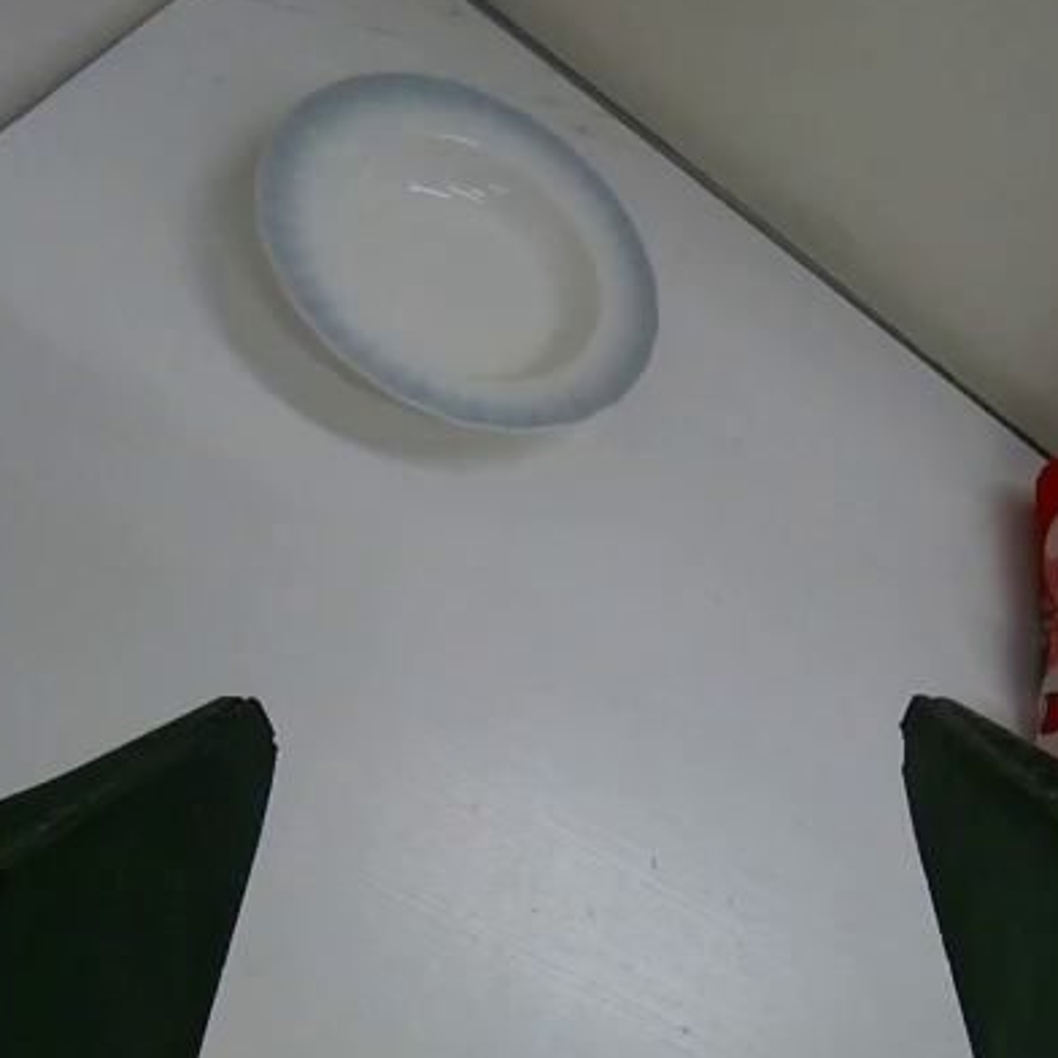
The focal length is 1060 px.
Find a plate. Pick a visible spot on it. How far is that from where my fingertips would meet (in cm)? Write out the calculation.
Where the fingertips would meet: pixel (583, 719), depth ≈ 14.9 cm
Plate: pixel (441, 236), depth ≈ 54.6 cm
Ahead = object depth − fingertip depth = 54.6 − 14.9 = 39.7 cm
Right of the fingertips ≈ -9.0 cm
Down from the fingertips ≈ -20.7 cm
Total distance = √(ahead² + right² + down²) = √(39.7² + (-9.0)² + (-20.7)²) = 45.7 cm
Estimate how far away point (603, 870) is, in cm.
46.6
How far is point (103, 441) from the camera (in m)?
0.431
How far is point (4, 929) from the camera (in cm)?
8.7
